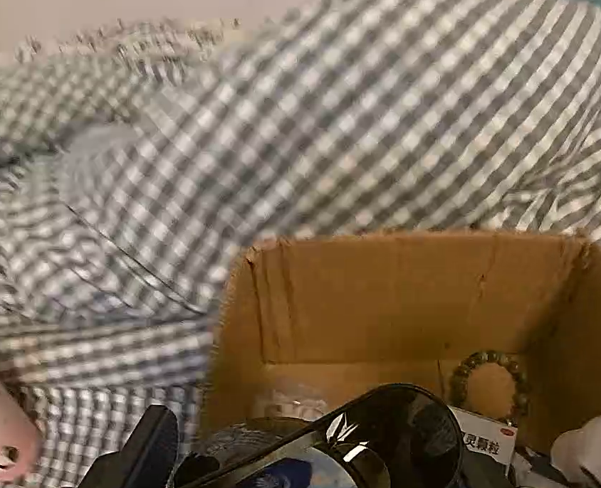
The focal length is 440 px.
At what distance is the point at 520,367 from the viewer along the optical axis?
0.350 metres

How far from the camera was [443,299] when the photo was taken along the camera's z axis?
1.068 ft

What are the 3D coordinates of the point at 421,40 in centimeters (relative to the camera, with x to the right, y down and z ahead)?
(8.1, -13.9, 26.7)

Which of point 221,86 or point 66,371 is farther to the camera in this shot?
point 66,371

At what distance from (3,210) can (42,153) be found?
86 mm

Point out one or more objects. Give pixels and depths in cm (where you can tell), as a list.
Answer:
- open cardboard box (410, 284): 31.5 cm
- bead bracelet (488, 380)
- crumpled checked duvet (310, 134): 27.2 cm

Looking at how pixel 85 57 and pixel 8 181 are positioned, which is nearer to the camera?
pixel 8 181

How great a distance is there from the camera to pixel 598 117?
1.067 ft

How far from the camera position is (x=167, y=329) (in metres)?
0.339

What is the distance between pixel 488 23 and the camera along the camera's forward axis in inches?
10.98

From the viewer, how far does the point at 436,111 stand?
0.911ft

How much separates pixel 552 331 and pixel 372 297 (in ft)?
0.548

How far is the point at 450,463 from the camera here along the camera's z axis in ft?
0.274

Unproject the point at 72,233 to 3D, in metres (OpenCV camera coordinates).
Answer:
(-0.163, -0.011, 0.286)

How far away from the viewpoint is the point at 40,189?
0.307 meters

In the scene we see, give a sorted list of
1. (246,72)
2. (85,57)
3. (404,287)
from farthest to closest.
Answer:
(85,57) → (404,287) → (246,72)

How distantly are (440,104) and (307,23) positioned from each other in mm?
102

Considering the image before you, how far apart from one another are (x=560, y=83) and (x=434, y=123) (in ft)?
0.426
